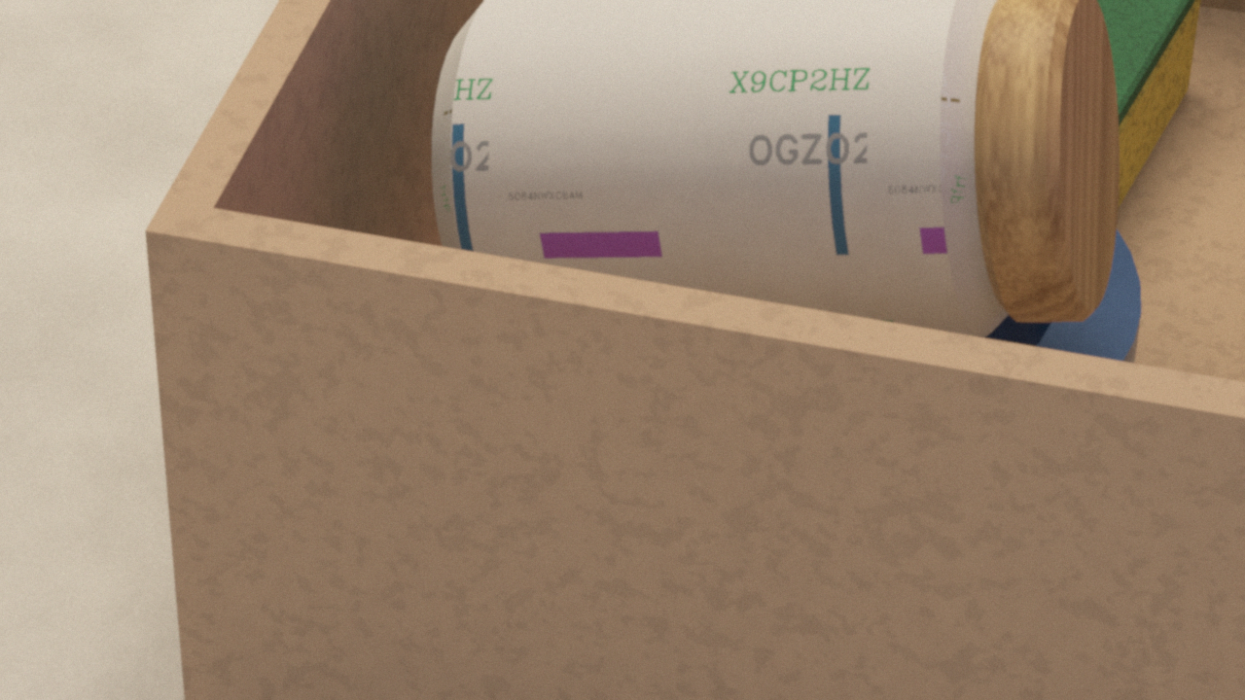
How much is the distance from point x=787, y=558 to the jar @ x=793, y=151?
0.073m.
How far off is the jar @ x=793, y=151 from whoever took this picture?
0.639m.
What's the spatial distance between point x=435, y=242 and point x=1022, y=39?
0.179m.
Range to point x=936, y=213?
0.634m.
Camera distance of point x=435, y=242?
0.775m.
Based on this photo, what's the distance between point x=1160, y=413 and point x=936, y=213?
0.070m.
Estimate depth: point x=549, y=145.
0.653m.
